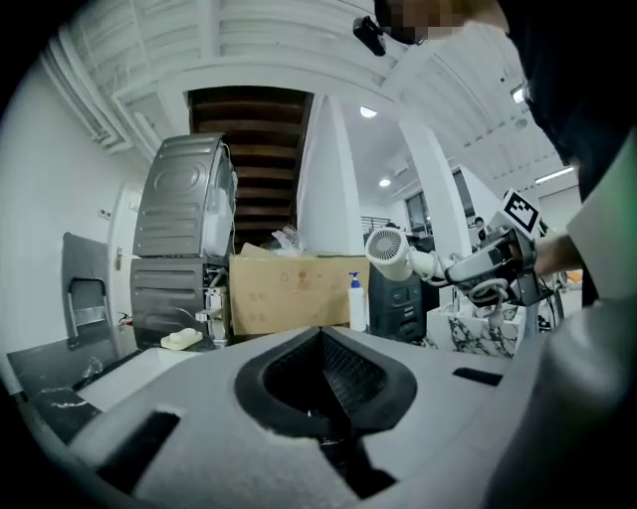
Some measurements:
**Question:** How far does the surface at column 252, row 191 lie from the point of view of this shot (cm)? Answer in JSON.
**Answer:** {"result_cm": 186.6}

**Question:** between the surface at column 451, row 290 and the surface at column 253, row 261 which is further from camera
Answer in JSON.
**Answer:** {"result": "surface at column 451, row 290"}

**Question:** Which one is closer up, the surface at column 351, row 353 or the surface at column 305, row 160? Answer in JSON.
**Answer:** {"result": "surface at column 351, row 353"}

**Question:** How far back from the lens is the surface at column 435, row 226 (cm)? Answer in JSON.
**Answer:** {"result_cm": 110.1}

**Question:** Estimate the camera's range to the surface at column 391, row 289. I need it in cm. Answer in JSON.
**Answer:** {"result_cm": 101.0}

